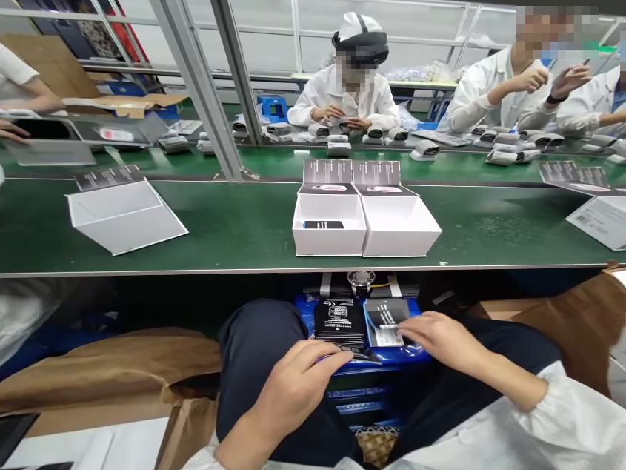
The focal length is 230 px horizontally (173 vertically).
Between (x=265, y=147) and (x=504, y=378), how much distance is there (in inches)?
39.25

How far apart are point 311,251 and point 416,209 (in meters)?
0.209

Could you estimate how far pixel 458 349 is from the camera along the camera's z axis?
27.5cm

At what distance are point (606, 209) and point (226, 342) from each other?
82.3cm

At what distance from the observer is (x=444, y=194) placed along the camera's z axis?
1264 millimetres

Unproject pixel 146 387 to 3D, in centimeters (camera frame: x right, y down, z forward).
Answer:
(-26.0, 32.0, 39.2)

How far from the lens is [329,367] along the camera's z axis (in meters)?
0.257

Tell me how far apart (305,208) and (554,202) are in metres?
0.731

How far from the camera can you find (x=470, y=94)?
98.1cm

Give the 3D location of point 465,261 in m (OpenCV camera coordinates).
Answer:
(0.281, 0.064, 0.390)

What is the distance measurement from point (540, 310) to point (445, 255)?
30.4cm

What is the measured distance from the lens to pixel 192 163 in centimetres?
81.8

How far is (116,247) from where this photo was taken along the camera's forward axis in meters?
0.440

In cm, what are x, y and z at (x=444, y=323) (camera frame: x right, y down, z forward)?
(18.9, 17.0, 30.4)

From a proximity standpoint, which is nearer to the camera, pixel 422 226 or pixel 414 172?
pixel 422 226

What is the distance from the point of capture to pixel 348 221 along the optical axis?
1.552ft

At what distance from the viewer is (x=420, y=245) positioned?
0.365m

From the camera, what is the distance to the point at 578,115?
37.90 inches

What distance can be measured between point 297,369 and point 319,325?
0.567 feet
